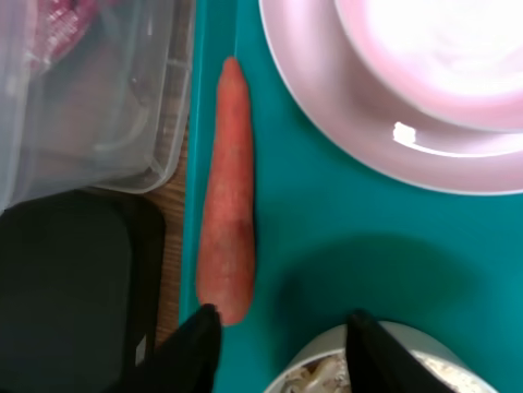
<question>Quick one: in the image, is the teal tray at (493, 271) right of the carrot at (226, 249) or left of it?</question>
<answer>Right</answer>
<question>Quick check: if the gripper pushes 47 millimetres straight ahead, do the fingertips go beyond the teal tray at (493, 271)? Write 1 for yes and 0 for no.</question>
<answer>0</answer>
